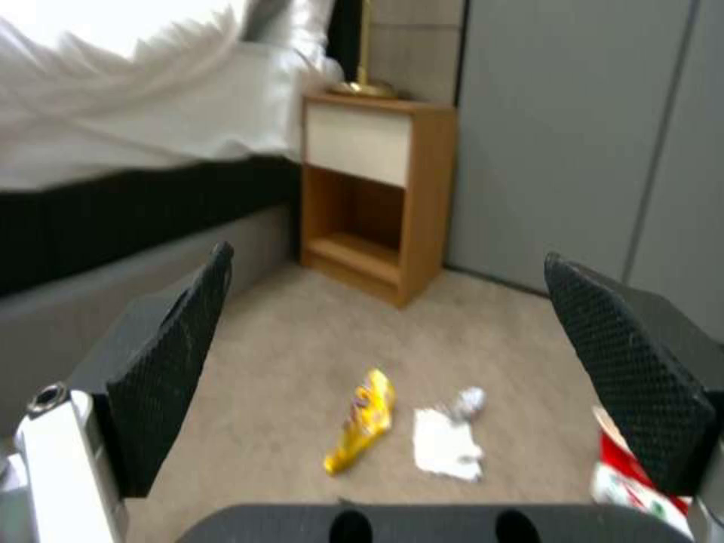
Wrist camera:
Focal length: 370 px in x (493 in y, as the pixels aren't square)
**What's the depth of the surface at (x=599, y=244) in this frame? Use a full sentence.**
The range from the camera to the surface at (x=599, y=244) is 1.108 metres.

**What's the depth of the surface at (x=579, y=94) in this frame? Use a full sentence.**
The range from the camera to the surface at (x=579, y=94) is 1.048 metres.

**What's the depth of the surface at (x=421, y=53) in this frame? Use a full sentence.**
The range from the camera to the surface at (x=421, y=53) is 1.215 metres.

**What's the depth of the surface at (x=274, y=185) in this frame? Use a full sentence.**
The range from the camera to the surface at (x=274, y=185) is 1.115 metres.

